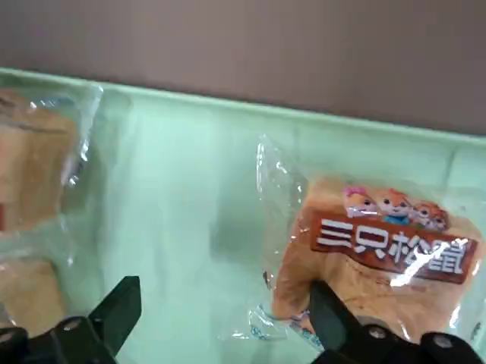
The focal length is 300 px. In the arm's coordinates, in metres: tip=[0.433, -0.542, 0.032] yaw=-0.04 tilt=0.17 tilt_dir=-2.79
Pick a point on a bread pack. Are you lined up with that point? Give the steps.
Bread pack: pixel (400, 259)
Where the gripper would land: (239, 258)
Offset right in the picture: about 0.080 m
Offset up in the picture: about 0.022 m
Picture right, in the arm's axes = (cos(yaw), sin(yaw)) = (cos(-0.04), sin(-0.04)) = (0.999, -0.040)
Picture up, in the arm's axes = (-sin(yaw), cos(yaw)) = (0.040, 0.999)
Move = offset right * picture right + offset up * picture up = 0.080 * (0.999, -0.040) + 0.022 * (0.040, 0.999) = (0.081, 0.019) m
Target = tip + move = (0.433, -0.542) + (0.081, 0.019) = (0.514, -0.523) m
Length of the move = sqrt(0.081^2 + 0.019^2) = 0.083 m
Lined up (within 0.02 m)? 0.083 >= 0.02, so no
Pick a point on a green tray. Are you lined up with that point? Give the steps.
Green tray: pixel (169, 189)
Where the gripper would land: (239, 258)
Offset right in the picture: about -0.044 m
Offset up in the picture: about 0.043 m
Picture right, in the arm's axes = (cos(yaw), sin(yaw)) = (cos(-0.04), sin(-0.04)) = (0.999, -0.040)
Picture up, in the arm's axes = (-sin(yaw), cos(yaw)) = (0.040, 0.999)
Move = offset right * picture right + offset up * picture up = -0.044 * (0.999, -0.040) + 0.043 * (0.040, 0.999) = (-0.042, 0.045) m
Target = tip + move = (0.433, -0.542) + (-0.042, 0.045) = (0.391, -0.497) m
Length of the move = sqrt((-0.042)^2 + 0.045^2) = 0.062 m
Lined up (within 0.02 m)? 0.062 >= 0.02, so no
